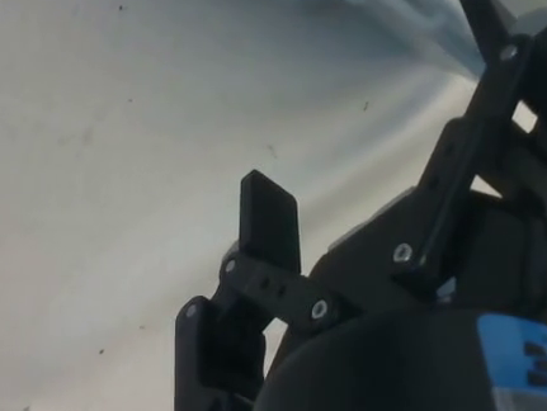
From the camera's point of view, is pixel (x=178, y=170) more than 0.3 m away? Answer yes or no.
Yes

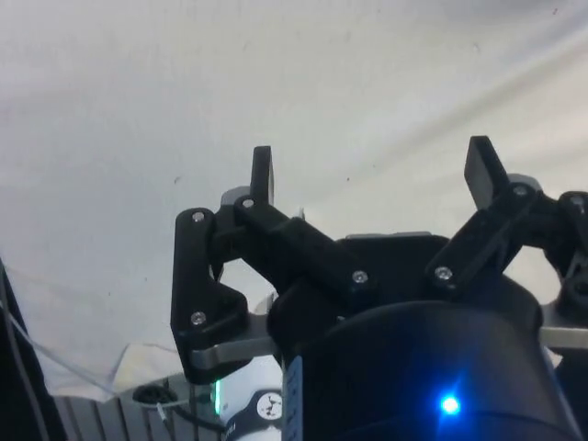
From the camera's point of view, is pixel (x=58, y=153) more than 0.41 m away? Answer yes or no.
Yes

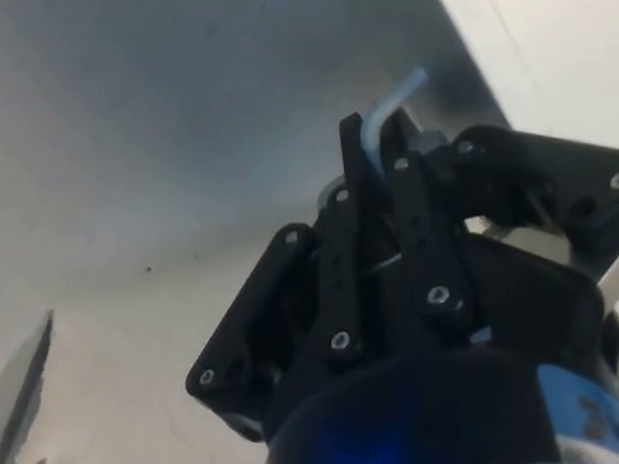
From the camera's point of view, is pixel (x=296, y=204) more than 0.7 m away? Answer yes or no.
No

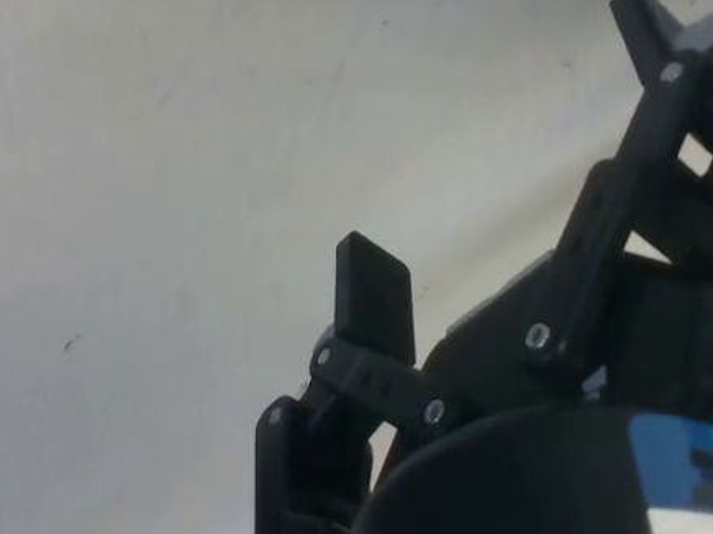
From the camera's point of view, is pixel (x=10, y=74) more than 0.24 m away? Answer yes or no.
Yes

